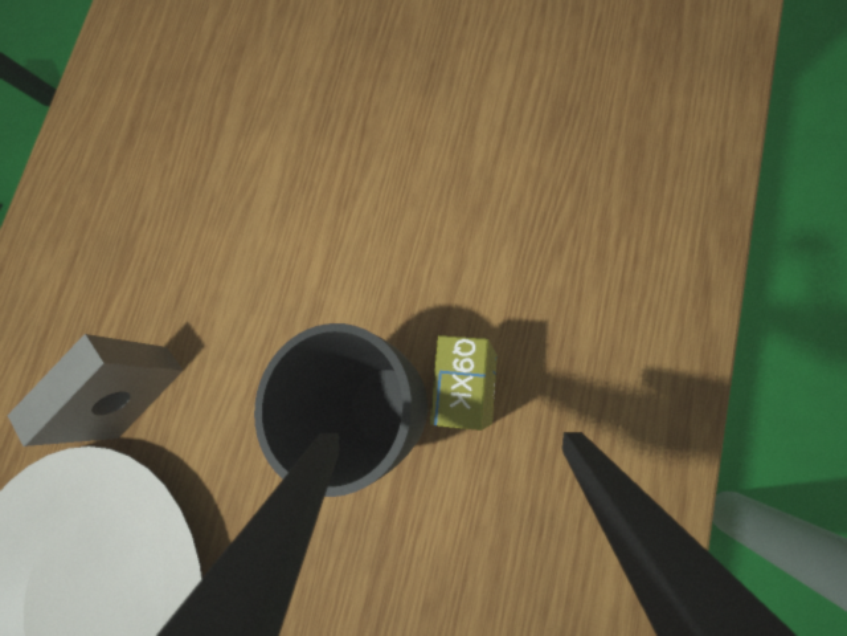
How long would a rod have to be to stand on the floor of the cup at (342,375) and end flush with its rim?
9 centimetres.

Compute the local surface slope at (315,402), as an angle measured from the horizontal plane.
81°.

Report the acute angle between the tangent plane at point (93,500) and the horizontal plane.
19°.

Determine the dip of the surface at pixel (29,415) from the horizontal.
0°.

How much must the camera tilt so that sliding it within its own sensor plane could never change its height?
18°.

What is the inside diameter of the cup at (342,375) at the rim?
7 centimetres.

